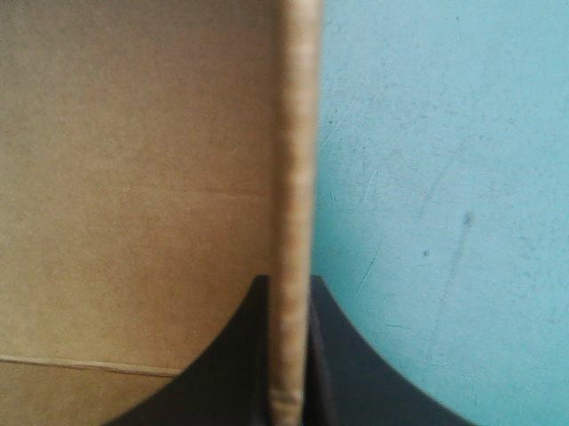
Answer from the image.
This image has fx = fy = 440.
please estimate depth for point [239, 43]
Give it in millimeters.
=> The camera is 147 mm from point [239, 43].
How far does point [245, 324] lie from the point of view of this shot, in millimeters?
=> Maybe 92 mm.
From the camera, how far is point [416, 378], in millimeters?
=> Estimated at 306 mm.
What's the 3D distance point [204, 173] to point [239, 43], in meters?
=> roughly 0.047 m
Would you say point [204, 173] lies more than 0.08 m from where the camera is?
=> yes
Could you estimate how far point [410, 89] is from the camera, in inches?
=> About 12.6 in.
